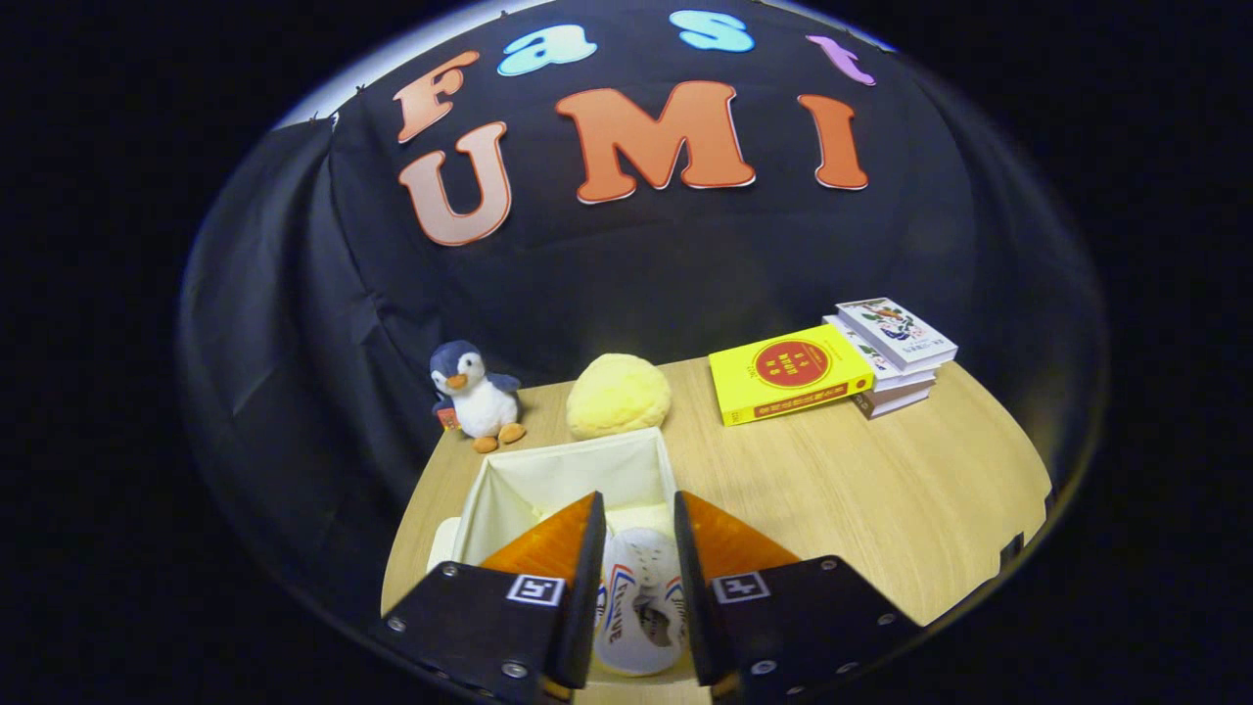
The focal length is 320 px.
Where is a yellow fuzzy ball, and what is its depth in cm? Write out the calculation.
Location: (620, 395)
Opposite edges: (567, 402), (667, 382)
Apparent span = √((667 − 567)² + (402 − 382)²) = 102 px
Real span ≈ 15.7 cm
Depth = focal length × real span ÷ apparent span = 320 × 15.7 ÷ 102 = 49.3 cm
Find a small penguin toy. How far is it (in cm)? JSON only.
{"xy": [476, 390], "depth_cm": 53.6}
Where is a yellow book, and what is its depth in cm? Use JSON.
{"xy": [785, 373], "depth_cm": 49.7}
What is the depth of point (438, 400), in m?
0.889
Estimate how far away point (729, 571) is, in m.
0.073
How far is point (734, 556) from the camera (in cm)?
8.1
